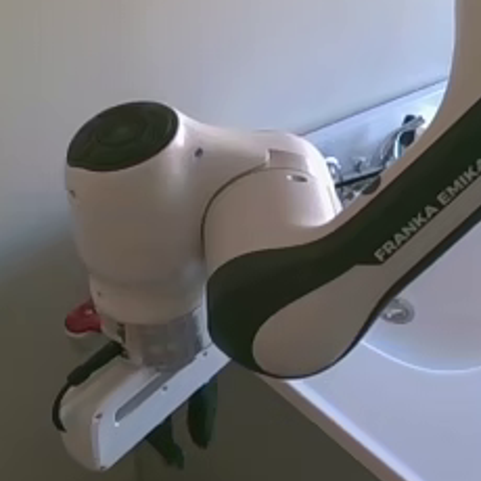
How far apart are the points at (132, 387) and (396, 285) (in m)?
0.234
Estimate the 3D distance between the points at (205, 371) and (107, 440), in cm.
10.4
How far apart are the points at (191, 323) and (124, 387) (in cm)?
7.2
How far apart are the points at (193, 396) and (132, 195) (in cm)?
25.1
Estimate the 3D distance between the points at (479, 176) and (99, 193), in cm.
22.6
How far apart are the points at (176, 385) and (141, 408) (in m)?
0.037
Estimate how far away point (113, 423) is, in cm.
62.1
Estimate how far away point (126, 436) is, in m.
0.642
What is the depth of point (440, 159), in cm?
45.2
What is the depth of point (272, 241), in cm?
49.2
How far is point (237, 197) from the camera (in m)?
0.529
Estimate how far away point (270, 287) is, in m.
0.475
